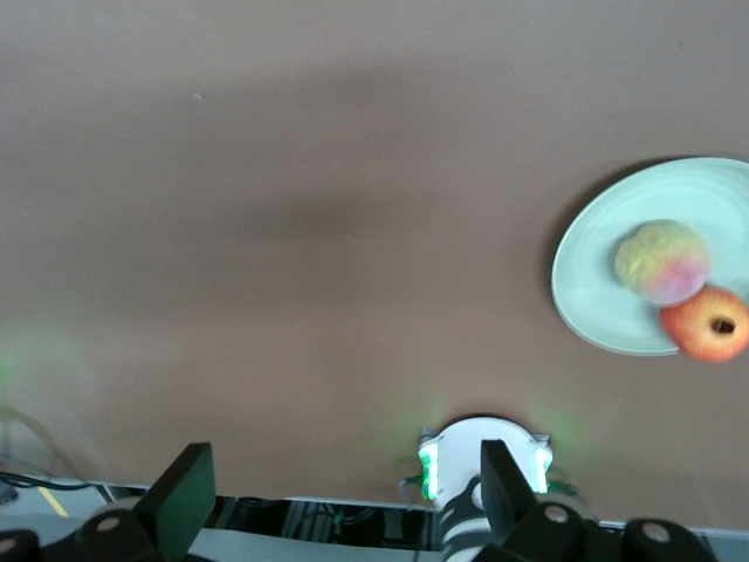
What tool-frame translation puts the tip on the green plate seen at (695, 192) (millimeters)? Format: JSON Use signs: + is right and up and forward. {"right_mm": 317, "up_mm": 114, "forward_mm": 275}
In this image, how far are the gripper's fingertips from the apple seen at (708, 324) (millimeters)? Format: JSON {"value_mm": 423}
